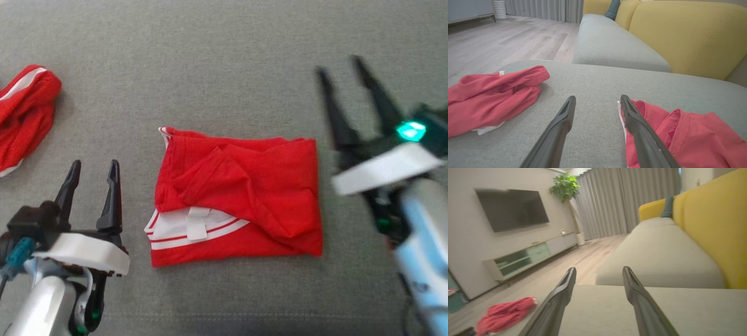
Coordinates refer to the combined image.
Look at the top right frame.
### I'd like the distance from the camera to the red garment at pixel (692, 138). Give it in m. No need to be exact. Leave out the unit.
0.15

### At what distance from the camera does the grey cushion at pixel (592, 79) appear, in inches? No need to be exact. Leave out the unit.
13

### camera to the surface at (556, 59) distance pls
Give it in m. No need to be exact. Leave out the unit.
1.25

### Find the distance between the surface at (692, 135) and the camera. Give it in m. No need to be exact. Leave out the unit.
0.15

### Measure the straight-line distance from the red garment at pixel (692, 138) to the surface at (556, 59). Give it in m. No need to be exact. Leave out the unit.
1.31

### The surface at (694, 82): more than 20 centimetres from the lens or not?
Yes

